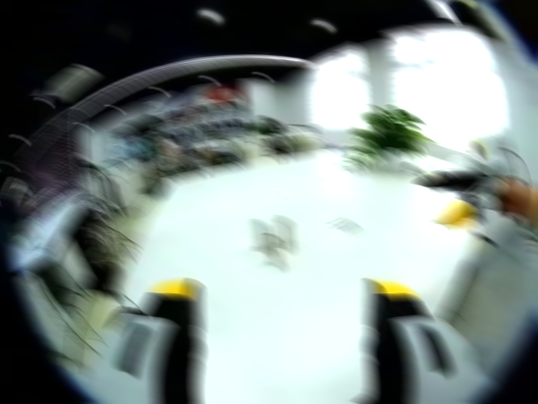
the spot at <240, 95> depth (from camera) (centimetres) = 473
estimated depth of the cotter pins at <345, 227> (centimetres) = 41
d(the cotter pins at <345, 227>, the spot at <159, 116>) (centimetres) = 574
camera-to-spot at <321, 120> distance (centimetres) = 402
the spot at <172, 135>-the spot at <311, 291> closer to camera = spot at <311, 291>
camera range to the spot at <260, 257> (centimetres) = 34
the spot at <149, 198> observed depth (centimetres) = 309
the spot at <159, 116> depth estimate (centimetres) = 384
